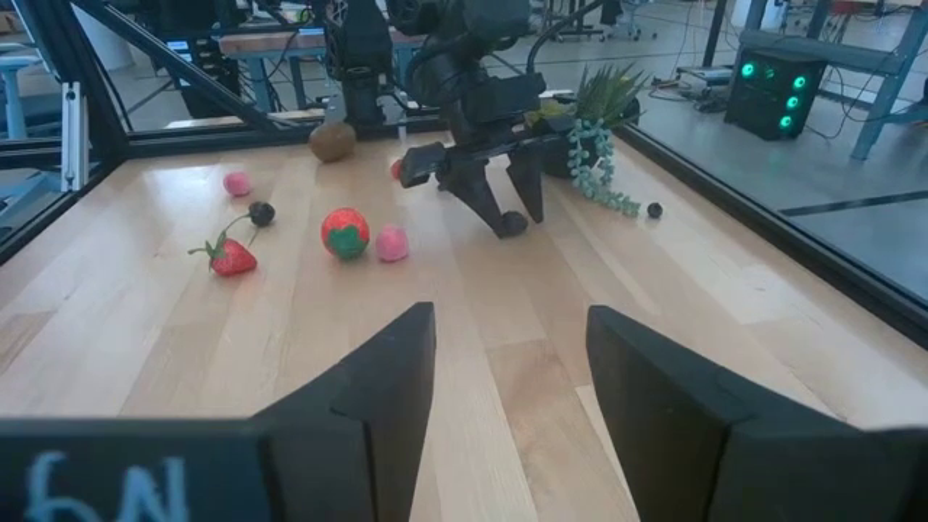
how far is the dark berry at pixel column 263, row 212 in front of gripper along the direction its pointing
I need it in centimetres. Reply in plain English.
Answer:
36.1 centimetres or so.
How much left-right adjustment before the fingers are lined up with the dark berry at pixel column 263, row 212, in centimetres? Reply in plain English.
Answer:
21.0 centimetres to the left to line up with the dark berry at pixel column 263, row 212.
